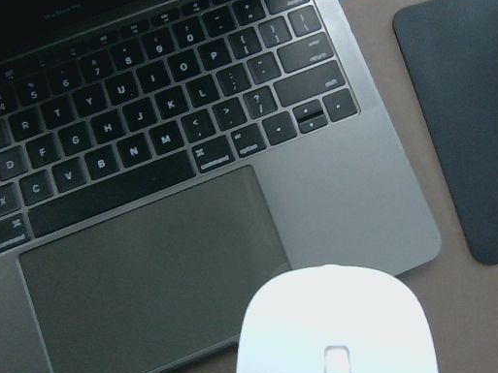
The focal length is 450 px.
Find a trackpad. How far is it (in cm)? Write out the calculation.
Pixel: (139, 293)
Opposite edges: (41, 331), (278, 238)
Span in the image = sqrt((278 - 41)**2 + (331 - 238)**2) = 255 px
Real span ~ 13.8 cm
Depth = focal length * real span / span in the image = 450 * 13.8 / 255 = 24.4 cm
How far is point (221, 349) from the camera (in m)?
0.247
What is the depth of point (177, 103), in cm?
26.5
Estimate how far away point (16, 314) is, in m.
0.244
